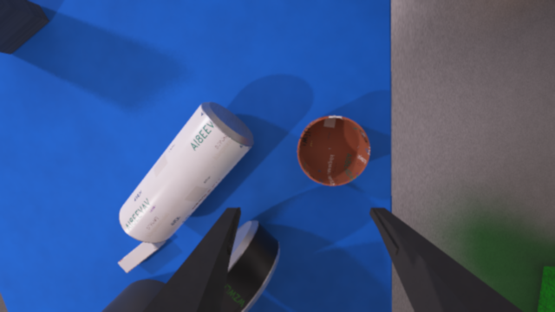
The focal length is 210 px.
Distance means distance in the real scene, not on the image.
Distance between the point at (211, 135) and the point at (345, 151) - 12 cm
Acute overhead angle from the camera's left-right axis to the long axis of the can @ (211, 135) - 47 degrees
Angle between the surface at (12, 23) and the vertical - 0 degrees
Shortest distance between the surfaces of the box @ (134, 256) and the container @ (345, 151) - 18 cm
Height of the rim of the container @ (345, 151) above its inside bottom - 3 cm
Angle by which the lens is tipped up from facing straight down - 14 degrees
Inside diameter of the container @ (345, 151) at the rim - 5 cm
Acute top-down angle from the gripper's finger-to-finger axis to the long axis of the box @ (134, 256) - 39 degrees
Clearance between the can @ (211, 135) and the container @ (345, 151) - 4 cm
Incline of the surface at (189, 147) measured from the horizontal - 12 degrees
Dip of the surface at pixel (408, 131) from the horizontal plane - 0 degrees
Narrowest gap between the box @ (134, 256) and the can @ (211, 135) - 3 cm
